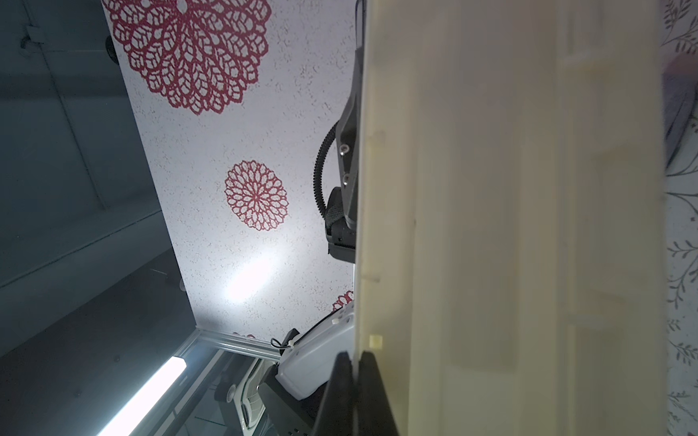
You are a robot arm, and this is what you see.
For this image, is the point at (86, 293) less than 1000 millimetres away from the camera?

no

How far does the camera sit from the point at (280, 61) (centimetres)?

54 centimetres, roughly.

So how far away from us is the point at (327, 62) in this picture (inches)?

Somewhere near 20 inches.

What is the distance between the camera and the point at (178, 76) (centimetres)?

Around 60 centimetres.

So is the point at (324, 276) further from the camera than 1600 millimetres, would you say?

no

